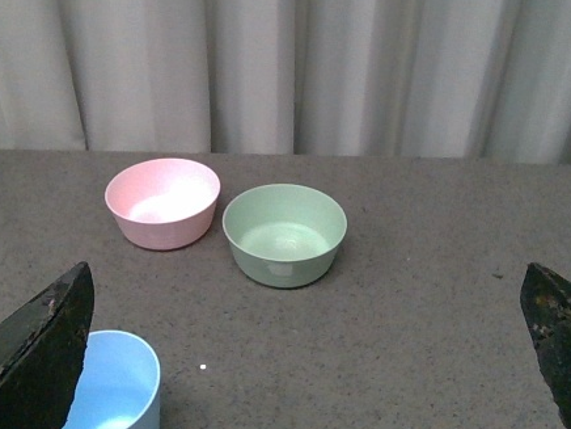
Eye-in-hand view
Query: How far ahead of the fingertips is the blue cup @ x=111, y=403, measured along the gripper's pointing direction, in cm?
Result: Roughly 15.5 cm
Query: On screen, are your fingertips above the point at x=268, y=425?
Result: Yes
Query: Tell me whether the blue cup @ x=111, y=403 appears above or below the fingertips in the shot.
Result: Below
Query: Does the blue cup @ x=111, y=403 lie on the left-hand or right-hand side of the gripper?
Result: Left
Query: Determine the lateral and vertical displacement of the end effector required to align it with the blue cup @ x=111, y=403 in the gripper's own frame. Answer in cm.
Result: Left 11.0 cm; down 26.3 cm
